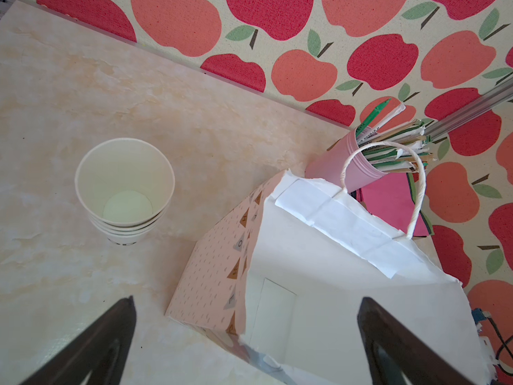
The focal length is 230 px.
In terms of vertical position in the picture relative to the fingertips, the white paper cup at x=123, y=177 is further up.
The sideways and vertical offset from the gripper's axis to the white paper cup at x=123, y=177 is 154 millimetres to the left and 44 millimetres down.
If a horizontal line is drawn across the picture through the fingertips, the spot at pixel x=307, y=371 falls below it.
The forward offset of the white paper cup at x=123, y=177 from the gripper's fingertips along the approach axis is 197 millimetres.
